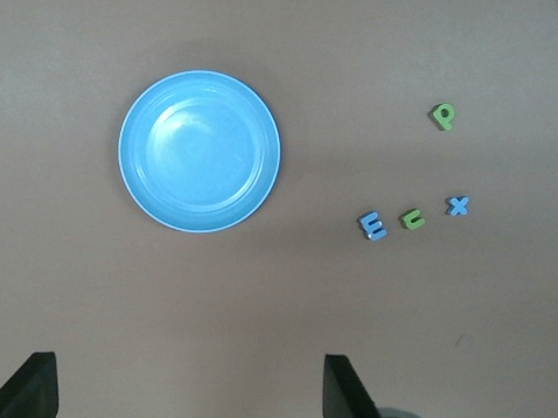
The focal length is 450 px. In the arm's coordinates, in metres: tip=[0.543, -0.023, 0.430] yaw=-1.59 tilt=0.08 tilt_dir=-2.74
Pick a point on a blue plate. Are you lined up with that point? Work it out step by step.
Blue plate: at (200, 139)
Where the gripper would land: (200, 204)
Error right in the image ≈ 0.001 m
Error up in the image ≈ 0.084 m
Image right, in the arm's axes = (cos(yaw), sin(yaw)) = (cos(-1.59), sin(-1.59)) = (-0.019, -1.000)
Image up, in the arm's axes = (-sin(yaw), cos(yaw)) = (1.000, -0.019)
Move = error right × image right + error up × image up = 0.001 × (-0.019, -1.000) + 0.084 × (1.000, -0.019) = (0.084, -0.003) m
Goal = tip + move = (0.543, -0.023) + (0.084, -0.003) = (0.627, -0.026) m
Length of the move = √(0.084² + (-0.003)²) = 0.084 m
Lined up (within 0.02 m)? 0.084 ≥ 0.02, so no
